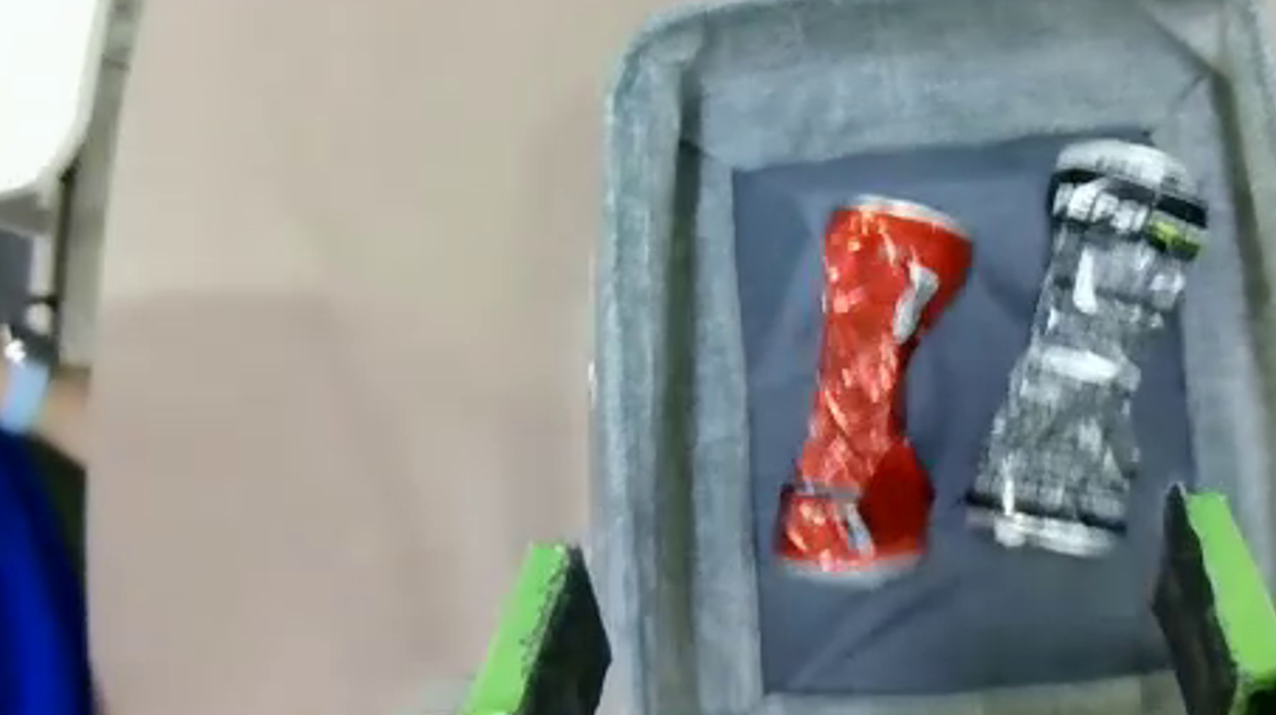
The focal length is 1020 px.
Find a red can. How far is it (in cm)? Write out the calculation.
Position in the image: (860, 420)
Edges: (846, 573), (904, 203)
Span in pixels = sqrt((904 - 846)**2 + (573 - 203)**2) = 375 px
True span ~ 12.0 cm
Depth = focal length * true span / span in pixels = 1020 * 12.0 / 375 = 32.6 cm
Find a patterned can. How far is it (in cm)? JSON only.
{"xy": [1085, 350], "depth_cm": 30.9}
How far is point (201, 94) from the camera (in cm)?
48.7
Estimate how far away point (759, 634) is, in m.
0.35
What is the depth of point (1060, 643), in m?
0.33
